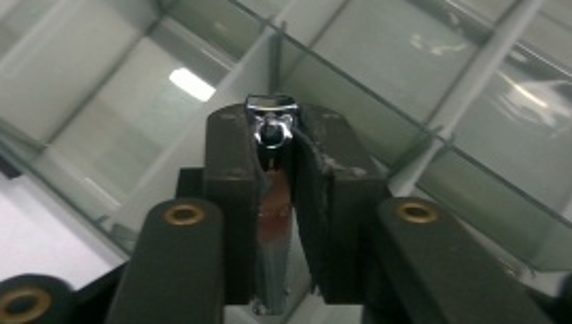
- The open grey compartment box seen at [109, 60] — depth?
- 0.144 m
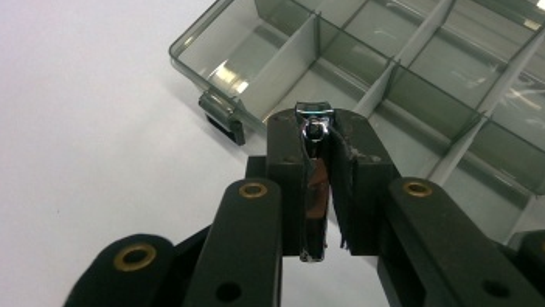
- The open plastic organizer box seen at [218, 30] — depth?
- 0.196 m
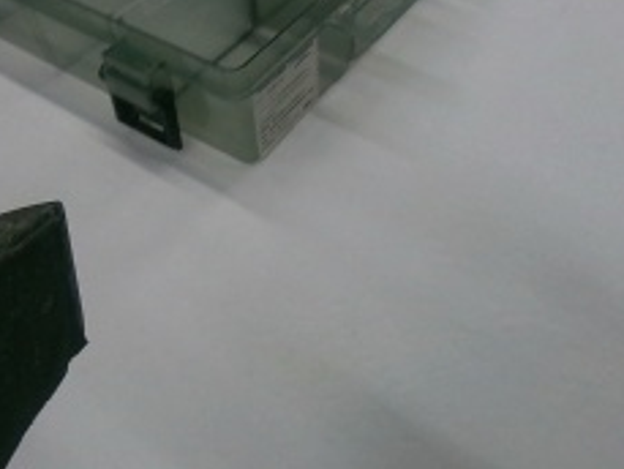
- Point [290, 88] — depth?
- 0.194 m
